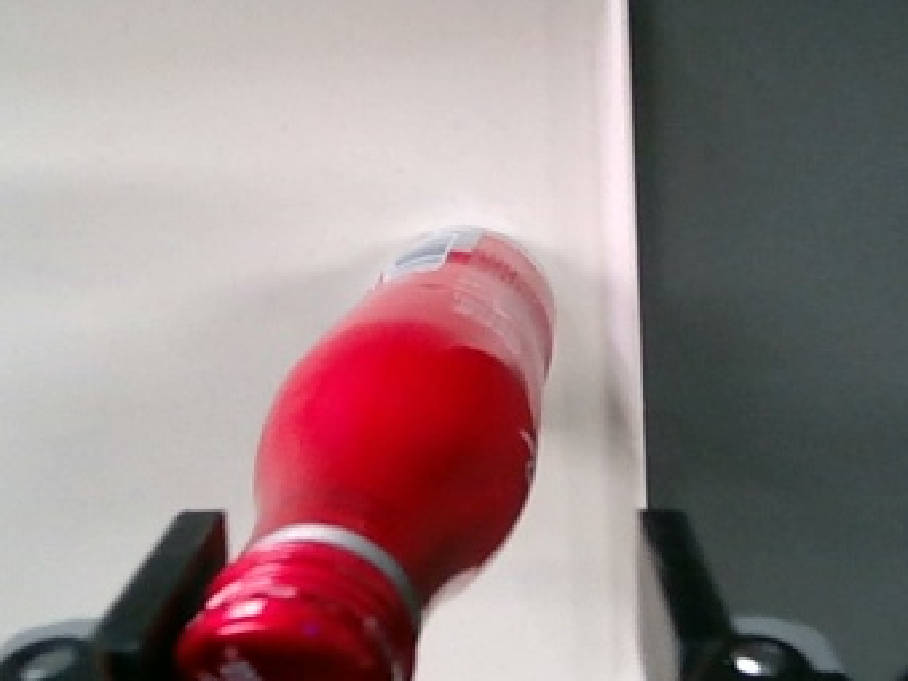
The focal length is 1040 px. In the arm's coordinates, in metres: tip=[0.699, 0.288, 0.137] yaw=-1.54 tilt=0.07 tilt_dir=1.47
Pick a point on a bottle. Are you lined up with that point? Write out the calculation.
Bottle: at (419, 441)
Where the gripper would land: (419, 554)
Error right in the image ~ 0.002 m
Error up in the image ~ 0.020 m
Image right, in the arm's axes = (cos(yaw), sin(yaw)) = (cos(-1.54), sin(-1.54)) = (0.031, -1.000)
Image up, in the arm's axes = (-sin(yaw), cos(yaw)) = (1.000, 0.031)
Move = error right * image right + error up * image up = 0.002 * (0.031, -1.000) + 0.020 * (1.000, 0.031) = (0.020, -0.001) m
Target = tip + move = (0.699, 0.288) + (0.020, -0.001) = (0.719, 0.287) m
Length of the move = sqrt(0.020**2 + (-0.001)**2) = 0.02002 m
Lined up (within 0.02 m)? 0.02002 >= 0.02, so no
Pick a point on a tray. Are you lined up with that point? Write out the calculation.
Tray: at (17, 229)
Where the gripper would land: (419, 554)
Error right in the image ~ -0.140 m
Error up in the image ~ 0.029 m
Image right, in the arm's axes = (cos(yaw), sin(yaw)) = (cos(-1.54), sin(-1.54)) = (0.031, -1.000)
Image up, in the arm's axes = (-sin(yaw), cos(yaw)) = (1.000, 0.031)
Move = error right * image right + error up * image up = -0.140 * (0.031, -1.000) + 0.029 * (1.000, 0.031) = (0.025, 0.141) m
Target = tip + move = (0.699, 0.288) + (0.025, 0.141) = (0.724, 0.429) m
Length of the move = sqrt(0.025**2 + 0.141**2) = 0.143 m
Lined up (within 0.02 m)? 0.143 >= 0.02, so no
